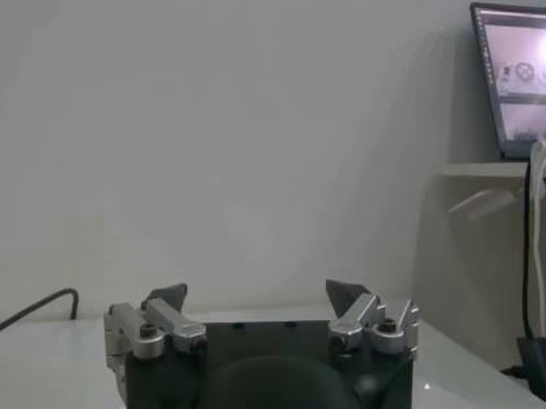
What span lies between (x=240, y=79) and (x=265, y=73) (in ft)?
0.123

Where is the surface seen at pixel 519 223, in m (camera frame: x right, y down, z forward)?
(0.429, 0.034, 0.663)

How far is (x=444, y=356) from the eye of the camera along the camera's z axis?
42.9cm

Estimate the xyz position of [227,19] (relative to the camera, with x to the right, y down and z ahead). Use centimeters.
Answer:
(-6.5, -26.2, 51.8)

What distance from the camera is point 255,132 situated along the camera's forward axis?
0.543 meters

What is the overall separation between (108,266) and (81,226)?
69mm

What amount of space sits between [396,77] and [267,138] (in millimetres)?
228

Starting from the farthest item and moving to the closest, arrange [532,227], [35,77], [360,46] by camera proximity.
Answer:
[360,46] > [35,77] > [532,227]

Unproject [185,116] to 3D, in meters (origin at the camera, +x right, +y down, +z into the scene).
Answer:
(-0.126, -0.126, 0.518)

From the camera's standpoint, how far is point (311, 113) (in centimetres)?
56.1

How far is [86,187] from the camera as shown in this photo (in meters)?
0.496

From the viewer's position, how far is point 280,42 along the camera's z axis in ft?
1.770

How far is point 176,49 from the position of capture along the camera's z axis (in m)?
0.506

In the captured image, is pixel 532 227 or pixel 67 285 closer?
pixel 532 227

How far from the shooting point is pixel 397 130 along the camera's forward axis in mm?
596

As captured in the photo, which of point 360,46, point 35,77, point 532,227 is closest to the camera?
point 532,227

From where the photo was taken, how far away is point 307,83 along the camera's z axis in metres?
0.555

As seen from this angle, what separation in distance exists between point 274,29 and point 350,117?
17.3 cm

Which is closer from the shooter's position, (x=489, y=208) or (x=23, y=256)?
(x=23, y=256)

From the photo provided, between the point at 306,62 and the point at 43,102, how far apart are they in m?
0.373

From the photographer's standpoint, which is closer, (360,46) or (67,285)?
(67,285)

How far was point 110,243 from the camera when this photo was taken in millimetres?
512

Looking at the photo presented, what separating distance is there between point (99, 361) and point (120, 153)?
271mm
